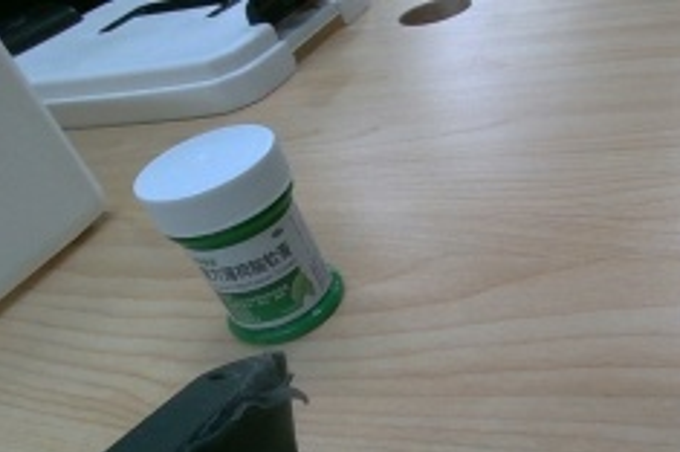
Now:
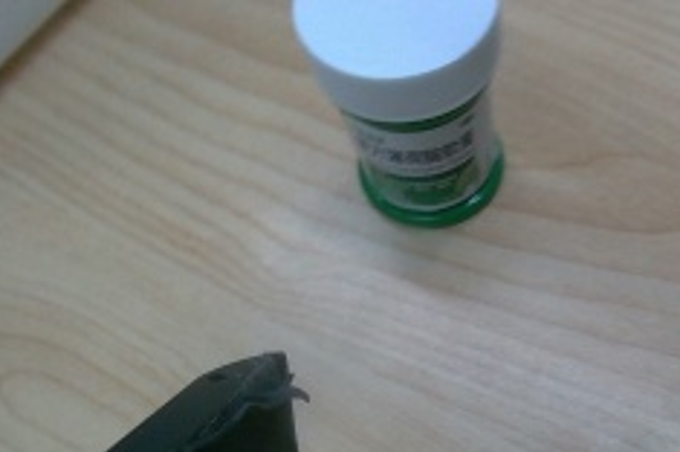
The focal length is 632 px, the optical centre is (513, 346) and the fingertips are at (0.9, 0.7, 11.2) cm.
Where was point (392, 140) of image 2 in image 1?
[221, 258]
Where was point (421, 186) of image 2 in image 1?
[261, 300]
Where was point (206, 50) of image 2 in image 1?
[122, 284]
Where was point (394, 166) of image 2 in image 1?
[232, 284]
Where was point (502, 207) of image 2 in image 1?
[342, 314]
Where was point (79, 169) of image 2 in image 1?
[9, 380]
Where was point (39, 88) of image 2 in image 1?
out of view
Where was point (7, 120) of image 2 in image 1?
out of view
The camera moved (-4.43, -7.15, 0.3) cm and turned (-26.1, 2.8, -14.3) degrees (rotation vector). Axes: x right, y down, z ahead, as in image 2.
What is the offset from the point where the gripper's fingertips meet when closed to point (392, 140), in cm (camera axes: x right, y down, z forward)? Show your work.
Same point in image 1: (221, 258)
Lens distortion: small
Without the rotation = (221, 258) rotated by (26.1, -2.8, 14.3) degrees = (190, -187)
Disparity in y = -187 - 140 = -327 px
Pixels from centre = -187 - 346 = -533 px
Depth = (focal length · move down - pixels from centre · move ahead) / disparity = (632 · (-7.15) - (-533) · 0.3) / (-327) = (-4518.8 - (-159.9)) / (-327) = -4358.9 / (-327) = 13.3 cm
Right of the camera = (x - centre x) · depth / focal length = (392 - 513) · 13.3 / 632 = -2.5 cm
Down from the camera = (y - centre y) · depth / focal length = (140 - 346) · 13.3 / 632 = -4.3 cm
Offset = (right, down, depth) - fingertips = (-2.5, -4.3, 13.3) - (0.9, 0.7, 11.2) = (-3.4, -5.0, 2.1) cm
Between the fingers? no
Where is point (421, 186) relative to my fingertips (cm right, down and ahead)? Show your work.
Same point in image 1: (261, 300)
Lens distortion: small
Without the rotation = (261, 300) rotated by (26.1, -2.8, 14.3) degrees = (238, -110)
Disparity in y = -110 - 186 = -296 px
Pixels from centre = -110 - 346 = -456 px
Depth = (focal length · move down - pixels from centre · move ahead) / disparity = (632 · (-7.15) - (-456) · 0.3) / (-296) = (-4518.8 - (-136.8)) / (-296) = -4382 / (-296) = 14.8 cm
Right of the camera = (x - centre x) · depth / focal length = (421 - 513) · 14.8 / 632 = -2.2 cm
Down from the camera = (y - centre y) · depth / focal length = (186 - 346) · 14.8 / 632 = -3.7 cm
Offset = (right, down, depth) - fingertips = (-2.2, -3.7, 14.8) - (0.9, 0.7, 11.2) = (-3.1, -4.4, 3.6) cm
Between the fingers? no
